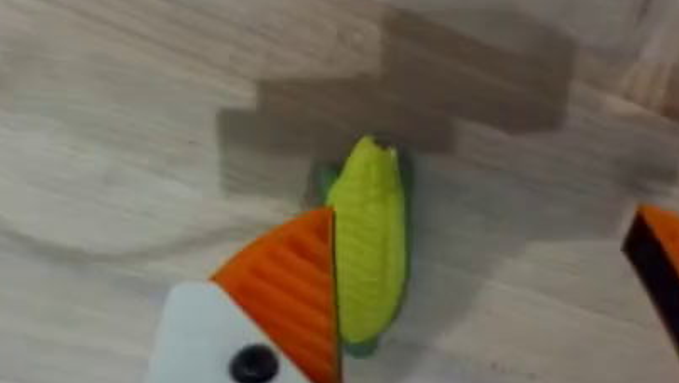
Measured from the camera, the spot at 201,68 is 7in away.
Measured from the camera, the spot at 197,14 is 7in away.
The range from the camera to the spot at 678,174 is 8in.
